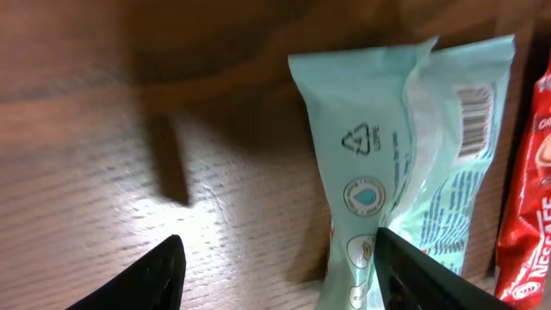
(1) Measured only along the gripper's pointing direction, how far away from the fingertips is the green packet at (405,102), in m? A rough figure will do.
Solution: I'd say 0.02 m.
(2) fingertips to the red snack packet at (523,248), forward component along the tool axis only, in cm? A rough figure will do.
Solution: About 4 cm.
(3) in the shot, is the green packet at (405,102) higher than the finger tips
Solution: Yes.
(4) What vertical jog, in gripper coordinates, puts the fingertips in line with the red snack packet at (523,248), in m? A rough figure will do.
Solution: Go 0.03 m down.
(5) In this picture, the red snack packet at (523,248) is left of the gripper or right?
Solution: Right, no doubt.
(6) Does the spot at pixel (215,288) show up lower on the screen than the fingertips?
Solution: Yes.
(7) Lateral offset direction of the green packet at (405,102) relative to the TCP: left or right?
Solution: Right, that's it.
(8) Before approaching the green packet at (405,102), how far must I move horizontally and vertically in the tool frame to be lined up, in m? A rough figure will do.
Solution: The gripper should go 0.04 m right and 0.05 m up.
